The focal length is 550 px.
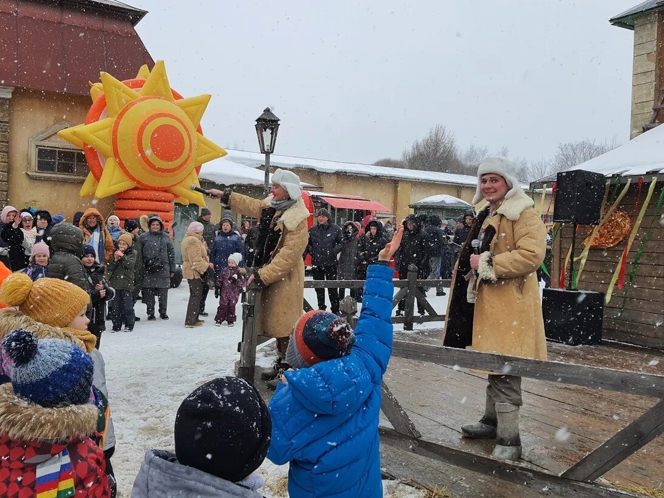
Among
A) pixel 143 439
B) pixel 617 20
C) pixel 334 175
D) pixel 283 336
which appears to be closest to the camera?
pixel 143 439

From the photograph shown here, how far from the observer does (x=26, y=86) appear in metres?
12.0

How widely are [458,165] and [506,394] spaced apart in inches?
2193

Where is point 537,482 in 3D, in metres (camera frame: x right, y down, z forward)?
(1.04, 1.18, 2.83)

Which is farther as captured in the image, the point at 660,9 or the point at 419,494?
the point at 660,9

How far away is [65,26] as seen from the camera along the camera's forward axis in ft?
41.5

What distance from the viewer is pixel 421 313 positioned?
10.8 metres

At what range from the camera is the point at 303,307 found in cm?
587

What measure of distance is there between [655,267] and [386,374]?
4522mm

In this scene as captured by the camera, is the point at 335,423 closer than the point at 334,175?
Yes

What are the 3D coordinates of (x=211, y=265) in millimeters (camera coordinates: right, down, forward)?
(-2086, 282, 9506)

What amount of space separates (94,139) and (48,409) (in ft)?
29.8

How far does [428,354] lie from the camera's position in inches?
132

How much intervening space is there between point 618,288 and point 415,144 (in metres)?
51.6

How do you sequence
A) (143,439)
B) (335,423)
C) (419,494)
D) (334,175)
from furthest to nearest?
1. (334,175)
2. (143,439)
3. (419,494)
4. (335,423)

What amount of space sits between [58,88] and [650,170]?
38.3 ft

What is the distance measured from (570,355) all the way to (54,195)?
1113 cm

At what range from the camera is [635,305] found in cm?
803

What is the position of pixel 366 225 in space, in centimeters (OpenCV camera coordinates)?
(82, -56, 1318)

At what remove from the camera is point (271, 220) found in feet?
16.8

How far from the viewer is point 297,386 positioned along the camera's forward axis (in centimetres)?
203

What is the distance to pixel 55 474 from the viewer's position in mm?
1748

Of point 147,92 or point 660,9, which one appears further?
point 147,92
